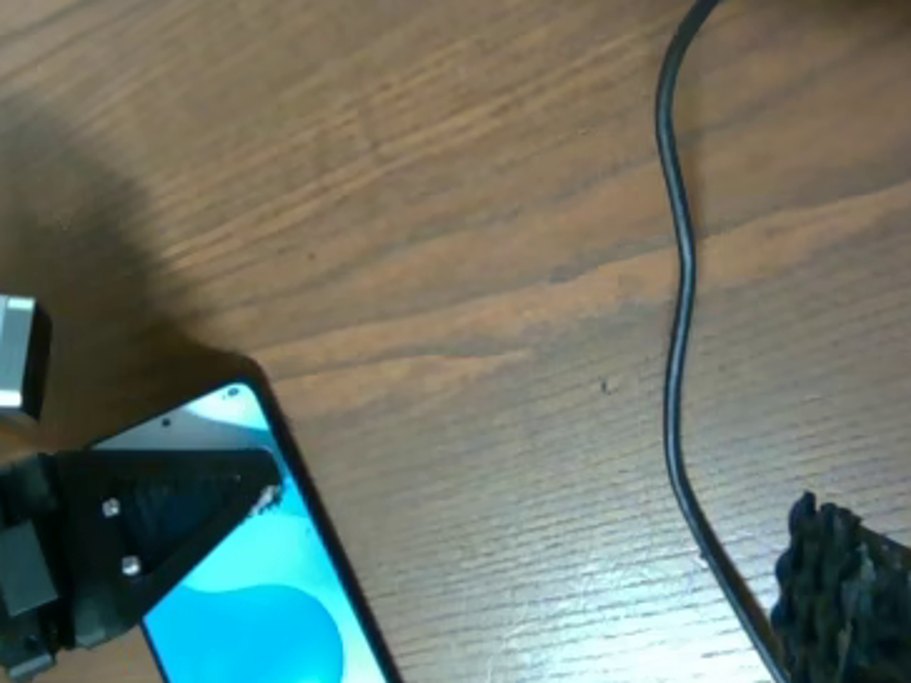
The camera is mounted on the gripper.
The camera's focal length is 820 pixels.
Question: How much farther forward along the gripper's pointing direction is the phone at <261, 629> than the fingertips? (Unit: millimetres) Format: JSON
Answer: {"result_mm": 168}

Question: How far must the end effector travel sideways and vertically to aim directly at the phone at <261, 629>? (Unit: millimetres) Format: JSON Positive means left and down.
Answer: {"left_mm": 36, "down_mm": 172}

